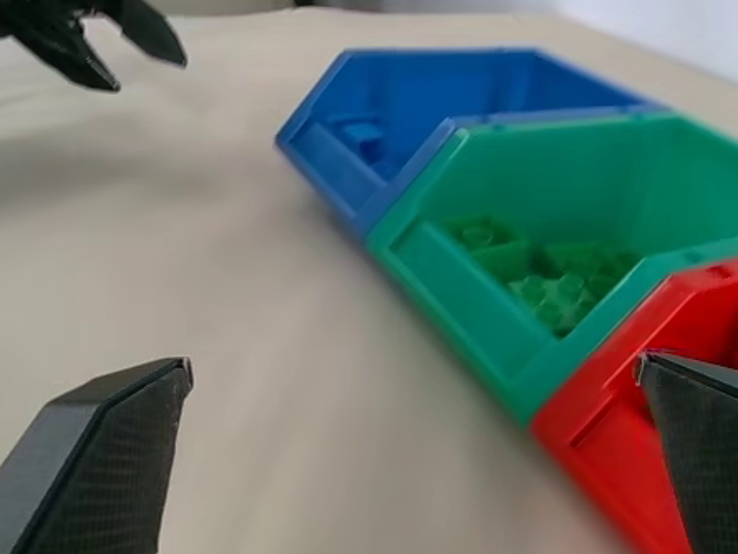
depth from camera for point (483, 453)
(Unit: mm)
Approx. 227mm.
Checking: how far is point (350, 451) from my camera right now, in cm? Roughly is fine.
Approx. 22cm.
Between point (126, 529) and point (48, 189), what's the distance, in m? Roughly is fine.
Approx. 0.33m.
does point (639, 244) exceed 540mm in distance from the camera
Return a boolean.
False
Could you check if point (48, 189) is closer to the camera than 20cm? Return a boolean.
False
